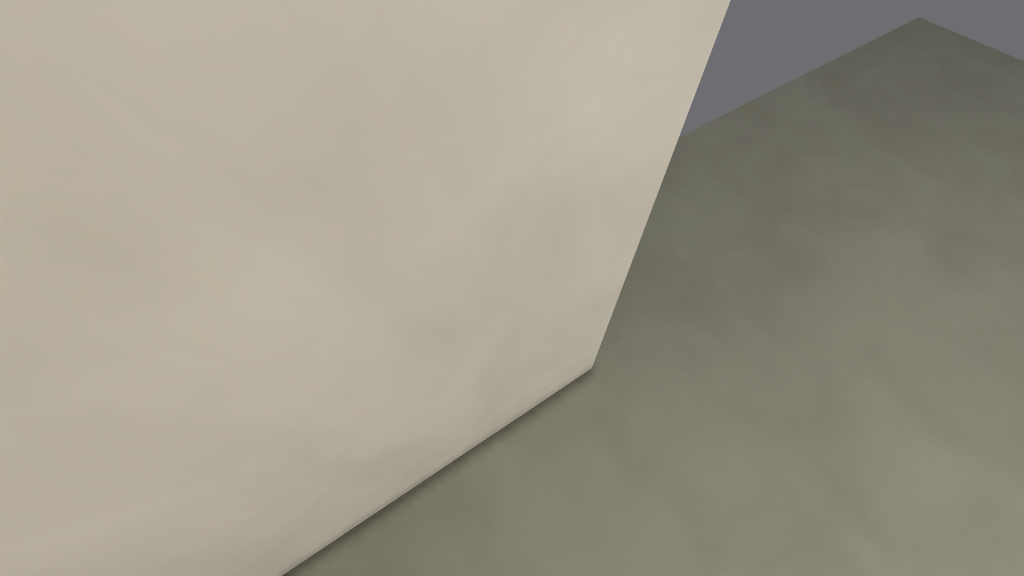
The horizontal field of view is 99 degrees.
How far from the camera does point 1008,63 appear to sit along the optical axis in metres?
2.162

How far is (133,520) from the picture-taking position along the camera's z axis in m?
0.520

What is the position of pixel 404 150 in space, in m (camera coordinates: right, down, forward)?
(-0.089, -0.114, 0.367)

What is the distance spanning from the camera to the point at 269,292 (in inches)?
15.44

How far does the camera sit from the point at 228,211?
31.7 centimetres

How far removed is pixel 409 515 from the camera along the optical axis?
1.065 meters

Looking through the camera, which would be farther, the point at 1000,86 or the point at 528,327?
the point at 1000,86

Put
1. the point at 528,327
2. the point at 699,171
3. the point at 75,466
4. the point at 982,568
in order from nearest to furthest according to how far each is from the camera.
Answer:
1. the point at 75,466
2. the point at 528,327
3. the point at 982,568
4. the point at 699,171

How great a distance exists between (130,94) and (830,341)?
161.1 cm

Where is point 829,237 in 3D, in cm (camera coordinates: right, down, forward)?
(111.2, -17.7, 154.8)

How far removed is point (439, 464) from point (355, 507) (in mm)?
211

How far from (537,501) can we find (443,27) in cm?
105.1

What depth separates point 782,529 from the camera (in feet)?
3.444

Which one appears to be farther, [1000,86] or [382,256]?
[1000,86]

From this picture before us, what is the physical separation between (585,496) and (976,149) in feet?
7.066

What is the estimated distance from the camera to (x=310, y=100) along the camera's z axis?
0.968ft

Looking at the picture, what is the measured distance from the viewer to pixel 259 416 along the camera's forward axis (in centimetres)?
51.6

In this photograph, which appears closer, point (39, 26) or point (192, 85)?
point (39, 26)

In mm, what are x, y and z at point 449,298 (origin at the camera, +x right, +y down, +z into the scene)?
(-81, 14, 570)

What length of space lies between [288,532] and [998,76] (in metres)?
3.348

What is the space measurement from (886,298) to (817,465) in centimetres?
65.2

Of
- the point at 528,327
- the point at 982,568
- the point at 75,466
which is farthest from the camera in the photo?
the point at 982,568

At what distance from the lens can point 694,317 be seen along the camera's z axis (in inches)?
53.91
